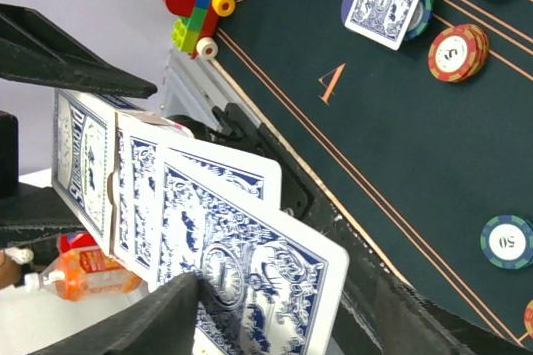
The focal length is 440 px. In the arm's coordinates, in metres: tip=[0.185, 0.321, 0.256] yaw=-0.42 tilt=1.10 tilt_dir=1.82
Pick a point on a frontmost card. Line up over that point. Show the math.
Frontmost card: pixel (271, 266)
Spot straight below the gripper: (284, 304)
Error right in the image ≈ 0.018 m (as if seen from straight overhead; perspective puts the point's pixel left of the landing spot)
Error up in the image ≈ 0.016 m
Image right, in the arm's axes = (cos(yaw), sin(yaw)) = (cos(-0.42), sin(-0.42)) = (0.913, -0.408)
Image up, in the arm's axes = (-sin(yaw), cos(yaw)) = (0.408, 0.913)
Move = error right · image right + error up · image up = 0.018 · (0.913, -0.408) + 0.016 · (0.408, 0.913) = (0.023, 0.007) m
New position = tip + move = (0.185, 0.321) + (0.023, 0.007) = (0.208, 0.328) m
Length of the move = √(0.023² + 0.007²) = 0.024 m
Lined up already (within 0.02 m)? 0.024 ≥ 0.02, so no
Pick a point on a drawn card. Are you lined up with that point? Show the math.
Drawn card: pixel (386, 1)
Spot straight below the gripper: (284, 304)
Error right in the image ≈ -0.119 m (as if seen from straight overhead; perspective puts the point's pixel right of the landing spot)
Error up in the image ≈ 0.208 m
Image right, in the arm's axes = (cos(yaw), sin(yaw)) = (cos(-0.42), sin(-0.42)) = (0.913, -0.408)
Image up, in the arm's axes = (-sin(yaw), cos(yaw)) = (0.408, 0.913)
Move = error right · image right + error up · image up = -0.119 · (0.913, -0.408) + 0.208 · (0.408, 0.913) = (-0.024, 0.238) m
New position = tip + move = (0.185, 0.321) + (-0.024, 0.238) = (0.161, 0.559) m
Length of the move = √((-0.024)² + 0.238²) = 0.239 m
Lined up (within 0.02 m)? 0.239 ≥ 0.02, so no
